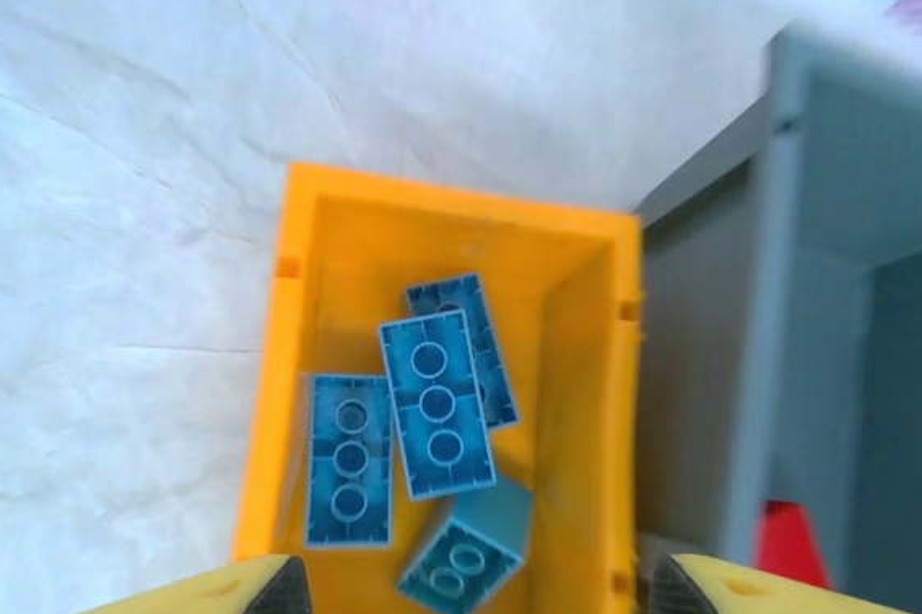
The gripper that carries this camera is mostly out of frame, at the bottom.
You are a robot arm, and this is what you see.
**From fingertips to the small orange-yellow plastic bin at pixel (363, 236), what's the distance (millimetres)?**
158 mm

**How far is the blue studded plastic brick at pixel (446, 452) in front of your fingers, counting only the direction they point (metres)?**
0.122 m

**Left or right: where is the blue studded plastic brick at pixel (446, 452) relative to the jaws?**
left

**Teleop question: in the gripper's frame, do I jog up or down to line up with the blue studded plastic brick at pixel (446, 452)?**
down

